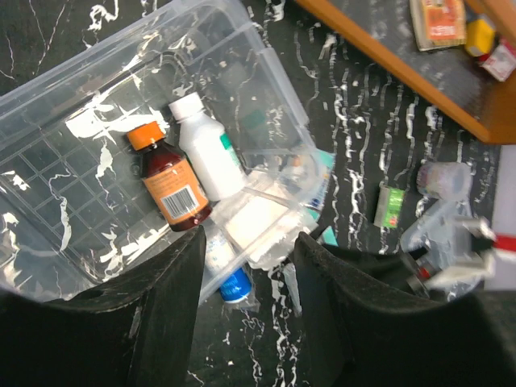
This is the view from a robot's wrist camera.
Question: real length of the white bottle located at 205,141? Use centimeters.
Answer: 9.8

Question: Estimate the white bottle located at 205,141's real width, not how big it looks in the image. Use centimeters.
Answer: 4.0

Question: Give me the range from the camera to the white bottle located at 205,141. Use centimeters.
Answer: 28.4

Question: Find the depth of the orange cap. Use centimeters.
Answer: 26.7

